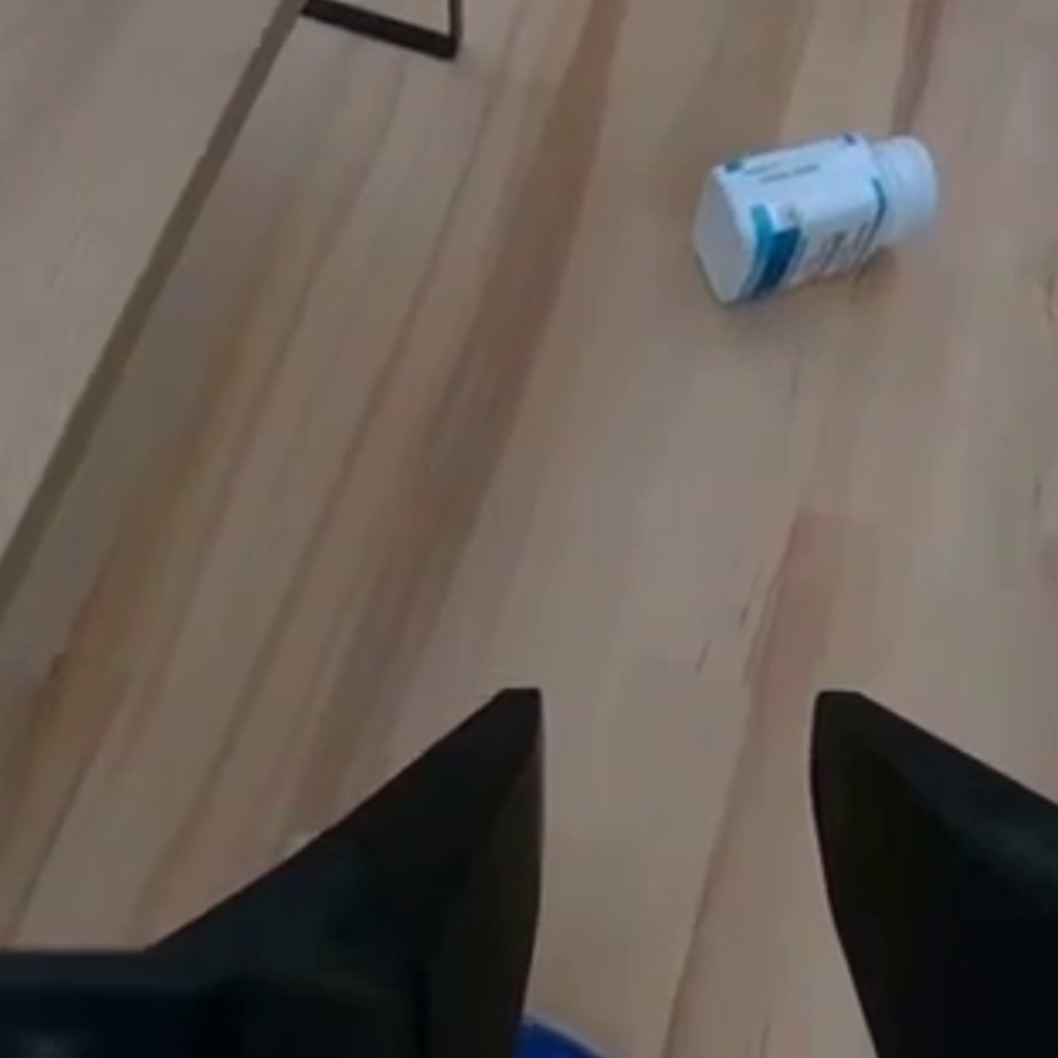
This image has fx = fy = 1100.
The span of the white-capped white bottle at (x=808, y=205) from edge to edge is 49 millimetres.
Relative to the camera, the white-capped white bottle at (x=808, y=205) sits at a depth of 388 millimetres.
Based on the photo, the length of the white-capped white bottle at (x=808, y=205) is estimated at 89 millimetres.
